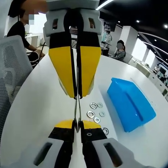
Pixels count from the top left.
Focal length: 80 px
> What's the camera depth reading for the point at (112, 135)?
The point at (112, 135) has a depth from the camera of 5.1 in.
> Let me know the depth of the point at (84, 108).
The camera is separated from the point at (84, 108) by 6.9 in.
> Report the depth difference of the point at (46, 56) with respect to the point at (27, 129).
Taking the point at (27, 129) as the reference, the point at (46, 56) is farther away by 11.5 in.
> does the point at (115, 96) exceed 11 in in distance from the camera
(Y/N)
N.
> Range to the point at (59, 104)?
The estimated depth of the point at (59, 104) from the camera is 6.4 in.
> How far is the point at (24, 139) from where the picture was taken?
From the lens, the point at (24, 139) is about 2.9 in away.
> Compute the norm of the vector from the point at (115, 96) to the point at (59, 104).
The straight-line distance between the point at (115, 96) and the point at (59, 104) is 6.1 in.
